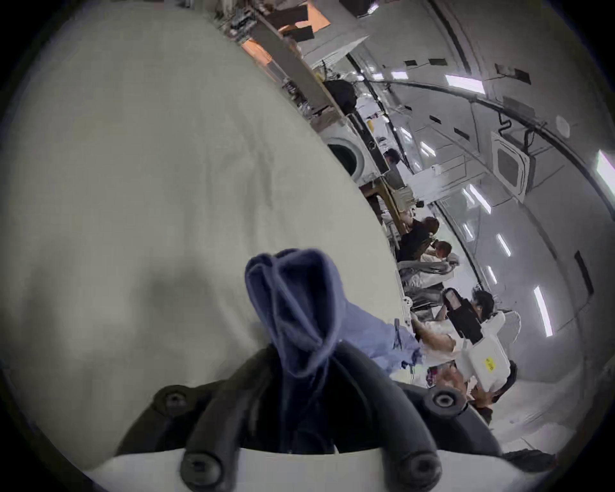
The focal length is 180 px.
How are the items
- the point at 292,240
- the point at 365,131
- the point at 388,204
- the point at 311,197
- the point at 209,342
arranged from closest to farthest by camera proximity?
1. the point at 209,342
2. the point at 292,240
3. the point at 311,197
4. the point at 365,131
5. the point at 388,204

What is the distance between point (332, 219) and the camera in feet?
1.36

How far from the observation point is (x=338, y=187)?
0.62m

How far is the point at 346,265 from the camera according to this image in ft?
1.23

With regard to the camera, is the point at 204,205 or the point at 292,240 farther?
the point at 292,240

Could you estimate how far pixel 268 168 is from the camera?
0.27m

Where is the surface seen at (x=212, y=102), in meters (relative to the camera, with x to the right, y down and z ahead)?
(-0.152, -0.231, 0.206)

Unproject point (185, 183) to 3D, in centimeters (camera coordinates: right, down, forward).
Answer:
(-11.2, -5.8, 13.7)

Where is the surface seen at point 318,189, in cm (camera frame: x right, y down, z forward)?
(2.7, -14.0, 43.1)

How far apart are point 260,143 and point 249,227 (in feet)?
0.62

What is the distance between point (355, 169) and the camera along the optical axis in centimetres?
134.6

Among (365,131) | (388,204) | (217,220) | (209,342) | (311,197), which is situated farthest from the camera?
(388,204)

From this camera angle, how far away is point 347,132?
110.4cm

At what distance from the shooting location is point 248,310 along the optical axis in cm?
15.1

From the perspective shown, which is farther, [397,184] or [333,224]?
[397,184]

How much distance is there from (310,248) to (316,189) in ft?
0.64

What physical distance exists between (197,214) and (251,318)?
0.10 meters

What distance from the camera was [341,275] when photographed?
0.34 meters

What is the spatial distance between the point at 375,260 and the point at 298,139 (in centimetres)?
47.8

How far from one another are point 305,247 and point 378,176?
54.50 inches

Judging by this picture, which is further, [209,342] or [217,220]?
[217,220]

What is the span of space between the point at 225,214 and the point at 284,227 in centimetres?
9.2

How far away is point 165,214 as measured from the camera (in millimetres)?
114
